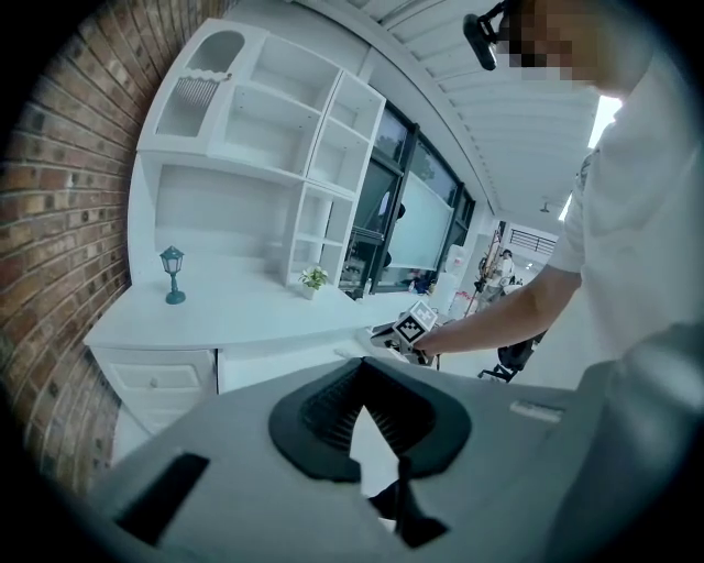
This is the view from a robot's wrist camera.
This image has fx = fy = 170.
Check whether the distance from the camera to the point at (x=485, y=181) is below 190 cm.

no

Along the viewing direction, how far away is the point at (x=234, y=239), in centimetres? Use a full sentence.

The distance from the camera to the point at (x=234, y=239) is 80.9 cm.

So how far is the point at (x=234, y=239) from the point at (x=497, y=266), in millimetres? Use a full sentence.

A straight line from the point at (x=234, y=239) to the point at (x=497, y=266) would be 4443 mm long.

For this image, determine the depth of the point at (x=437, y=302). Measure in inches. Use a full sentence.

The camera sees the point at (x=437, y=302) at a depth of 97.5 in.

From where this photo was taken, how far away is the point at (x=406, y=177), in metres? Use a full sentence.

The point at (x=406, y=177) has a depth from the camera of 1.692 m.

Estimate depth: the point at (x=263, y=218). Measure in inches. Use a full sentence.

The point at (x=263, y=218) has a depth from the camera of 34.0 in.

